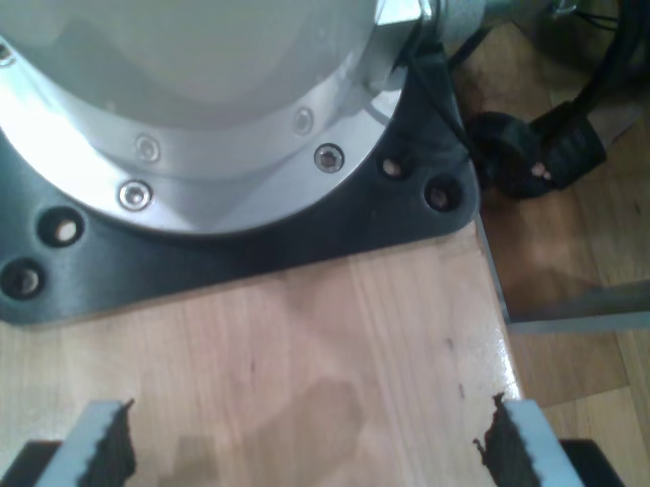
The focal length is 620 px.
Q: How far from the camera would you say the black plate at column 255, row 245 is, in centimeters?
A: 16.4 centimeters
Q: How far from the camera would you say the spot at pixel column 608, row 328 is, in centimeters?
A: 49.7 centimeters
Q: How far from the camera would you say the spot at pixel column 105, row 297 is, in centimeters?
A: 17.4 centimeters
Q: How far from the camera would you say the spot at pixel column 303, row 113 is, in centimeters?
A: 10.8 centimeters
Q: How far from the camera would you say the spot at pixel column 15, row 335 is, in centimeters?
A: 17.4 centimeters
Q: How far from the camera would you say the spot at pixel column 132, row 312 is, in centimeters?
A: 17.8 centimeters
